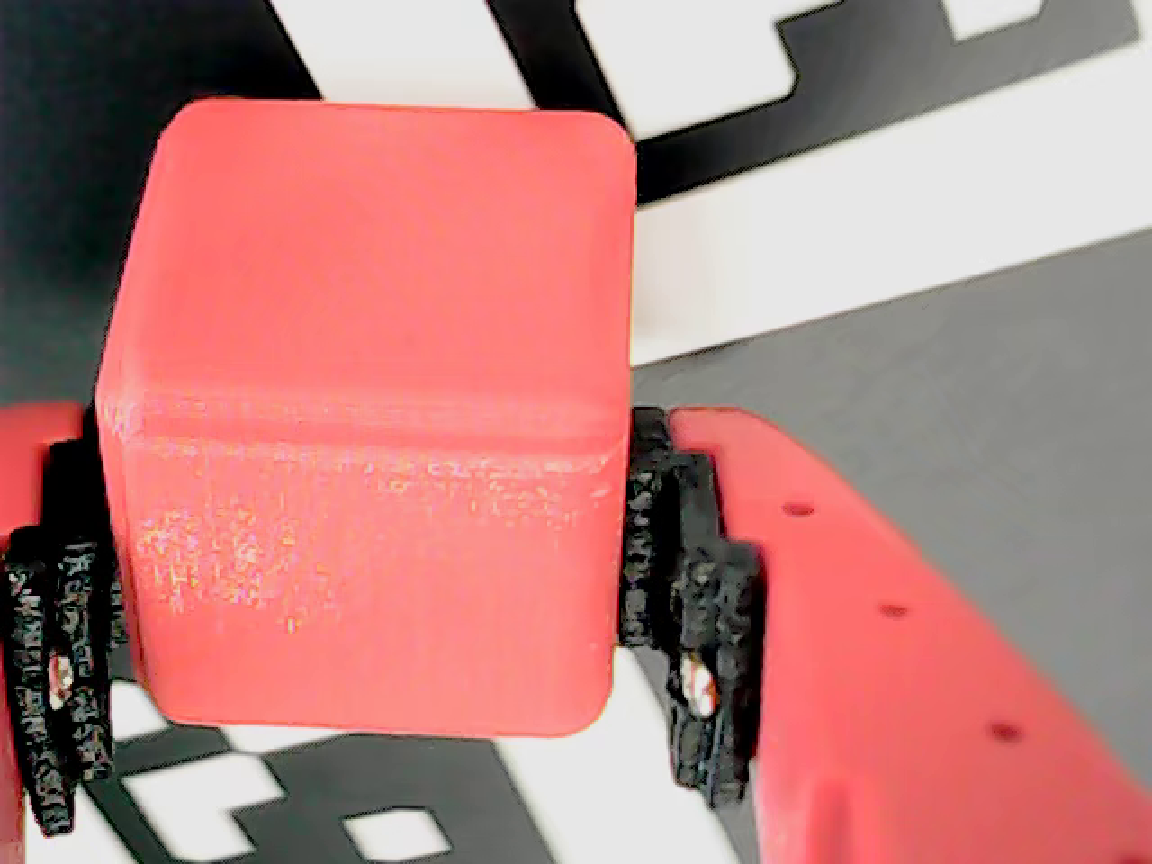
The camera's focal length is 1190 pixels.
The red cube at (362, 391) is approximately 5.0 cm in width.
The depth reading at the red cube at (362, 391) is 10.8 cm.
